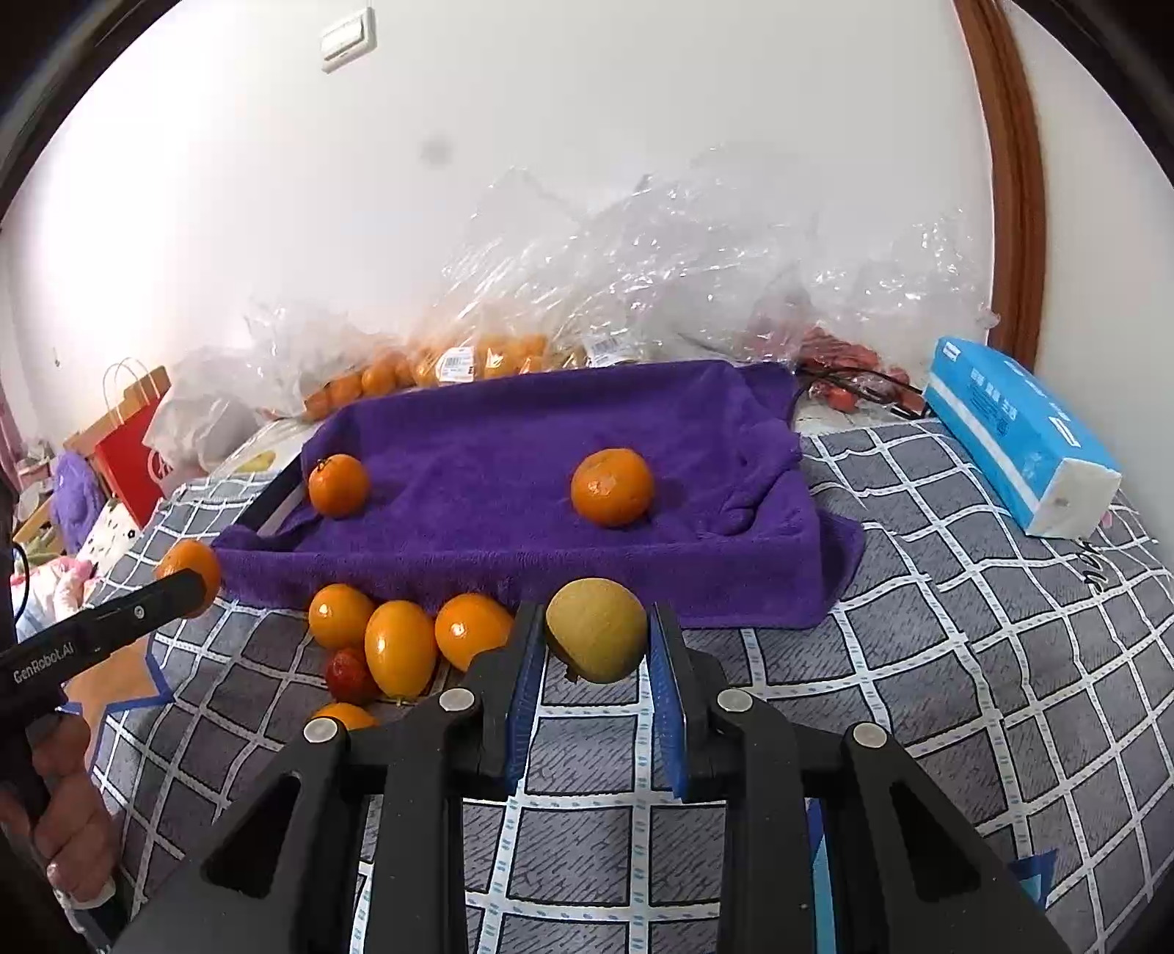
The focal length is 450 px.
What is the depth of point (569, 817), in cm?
11.8
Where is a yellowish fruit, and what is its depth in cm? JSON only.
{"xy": [596, 628], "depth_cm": 10.7}
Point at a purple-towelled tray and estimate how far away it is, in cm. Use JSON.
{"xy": [514, 441], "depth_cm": 32.3}
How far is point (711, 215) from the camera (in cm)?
25.4
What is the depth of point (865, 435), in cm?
26.6
